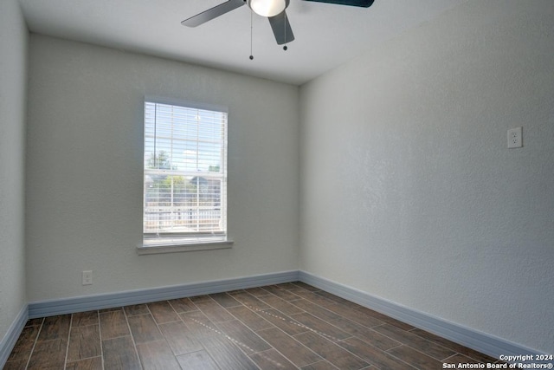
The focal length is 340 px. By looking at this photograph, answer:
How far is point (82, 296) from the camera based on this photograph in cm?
312

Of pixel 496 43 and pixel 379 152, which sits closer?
pixel 496 43

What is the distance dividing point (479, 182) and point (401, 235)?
2.67ft

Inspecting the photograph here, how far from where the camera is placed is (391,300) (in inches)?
120

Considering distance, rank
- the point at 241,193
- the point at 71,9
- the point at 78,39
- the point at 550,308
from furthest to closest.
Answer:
the point at 241,193 > the point at 78,39 > the point at 71,9 > the point at 550,308

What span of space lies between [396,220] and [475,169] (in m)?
0.82

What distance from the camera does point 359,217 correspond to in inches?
135

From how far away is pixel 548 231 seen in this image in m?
2.05

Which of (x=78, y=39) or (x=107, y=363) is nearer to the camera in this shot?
(x=107, y=363)

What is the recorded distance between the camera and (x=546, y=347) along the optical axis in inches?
80.4

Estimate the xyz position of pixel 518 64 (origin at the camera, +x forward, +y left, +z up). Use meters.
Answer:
(2.22, -1.58, 0.79)

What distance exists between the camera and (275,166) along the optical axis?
166 inches

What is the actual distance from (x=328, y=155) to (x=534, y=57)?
6.83 feet

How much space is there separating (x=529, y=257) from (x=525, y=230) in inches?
6.6

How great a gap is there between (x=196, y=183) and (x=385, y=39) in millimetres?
2377

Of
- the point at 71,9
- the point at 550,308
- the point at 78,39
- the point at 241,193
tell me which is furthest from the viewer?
the point at 241,193

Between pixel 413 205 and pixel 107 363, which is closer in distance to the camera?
pixel 107 363

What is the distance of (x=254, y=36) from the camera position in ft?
10.1

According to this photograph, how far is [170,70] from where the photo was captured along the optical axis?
3.59 m

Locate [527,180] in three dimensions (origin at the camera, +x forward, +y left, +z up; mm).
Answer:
(2156, -1592, 27)

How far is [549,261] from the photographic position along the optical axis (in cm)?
205

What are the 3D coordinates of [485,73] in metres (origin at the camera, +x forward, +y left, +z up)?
(2.39, -1.47, 0.79)

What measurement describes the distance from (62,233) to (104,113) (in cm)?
117
